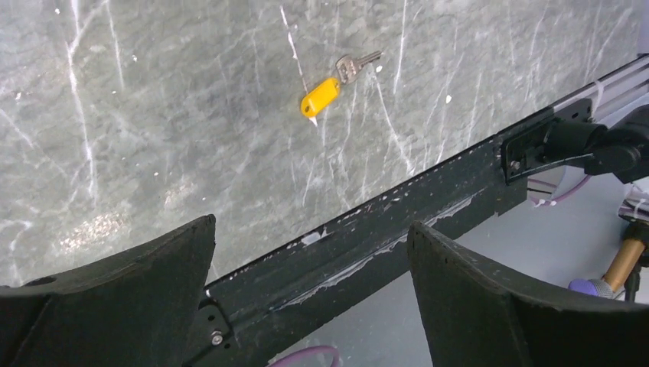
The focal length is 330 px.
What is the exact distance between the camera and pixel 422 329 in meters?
0.483

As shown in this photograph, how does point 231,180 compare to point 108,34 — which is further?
point 231,180

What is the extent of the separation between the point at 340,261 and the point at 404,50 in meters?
0.242

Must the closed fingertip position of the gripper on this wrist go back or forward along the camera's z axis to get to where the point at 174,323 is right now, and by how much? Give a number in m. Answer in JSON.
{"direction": "back", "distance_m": 0.041}

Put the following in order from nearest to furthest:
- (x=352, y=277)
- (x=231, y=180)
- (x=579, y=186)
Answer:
(x=231, y=180) → (x=352, y=277) → (x=579, y=186)

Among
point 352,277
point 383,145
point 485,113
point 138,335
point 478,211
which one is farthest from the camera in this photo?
point 478,211

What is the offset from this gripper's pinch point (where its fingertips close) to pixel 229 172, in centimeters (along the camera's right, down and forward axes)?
(-7.9, -2.9, 15.1)

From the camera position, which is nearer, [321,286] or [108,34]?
[108,34]

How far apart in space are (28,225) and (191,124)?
140 millimetres

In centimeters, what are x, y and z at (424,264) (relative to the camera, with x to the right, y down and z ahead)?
(3.7, 3.0, 12.3)

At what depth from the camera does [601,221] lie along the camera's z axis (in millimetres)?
650

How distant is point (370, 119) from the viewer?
35.2cm

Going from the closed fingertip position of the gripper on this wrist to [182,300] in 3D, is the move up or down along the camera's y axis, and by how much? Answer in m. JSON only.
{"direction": "down", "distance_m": 0.023}

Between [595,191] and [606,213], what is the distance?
85 millimetres

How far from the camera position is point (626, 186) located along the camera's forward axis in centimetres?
65.7

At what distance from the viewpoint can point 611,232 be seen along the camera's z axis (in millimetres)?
683

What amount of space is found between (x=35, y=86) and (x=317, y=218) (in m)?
0.253

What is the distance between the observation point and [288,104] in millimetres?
308

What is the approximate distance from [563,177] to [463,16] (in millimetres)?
345

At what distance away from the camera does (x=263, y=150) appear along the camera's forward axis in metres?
0.309

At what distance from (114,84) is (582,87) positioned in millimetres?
631

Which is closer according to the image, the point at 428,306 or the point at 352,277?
the point at 428,306

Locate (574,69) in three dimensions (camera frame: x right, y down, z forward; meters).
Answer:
(0.376, -0.173, 0.489)

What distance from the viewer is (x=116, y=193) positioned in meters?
0.264

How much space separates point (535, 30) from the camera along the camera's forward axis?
16.90 inches

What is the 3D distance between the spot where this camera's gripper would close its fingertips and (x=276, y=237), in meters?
0.199

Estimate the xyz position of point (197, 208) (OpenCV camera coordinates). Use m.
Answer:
(-0.113, 0.020, 0.296)
